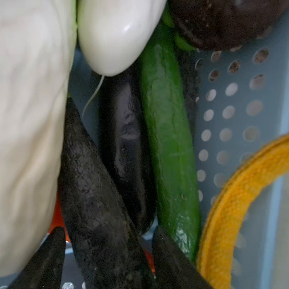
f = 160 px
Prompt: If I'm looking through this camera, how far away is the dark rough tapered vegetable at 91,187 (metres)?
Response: around 0.080 metres

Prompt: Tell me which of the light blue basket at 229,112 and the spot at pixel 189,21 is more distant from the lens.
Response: the light blue basket at 229,112

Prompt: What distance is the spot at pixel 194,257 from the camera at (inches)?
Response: around 4.4 inches

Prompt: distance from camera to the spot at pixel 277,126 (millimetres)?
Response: around 102 millimetres

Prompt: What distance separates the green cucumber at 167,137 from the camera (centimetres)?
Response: around 10.9 centimetres

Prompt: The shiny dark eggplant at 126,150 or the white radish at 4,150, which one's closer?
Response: the white radish

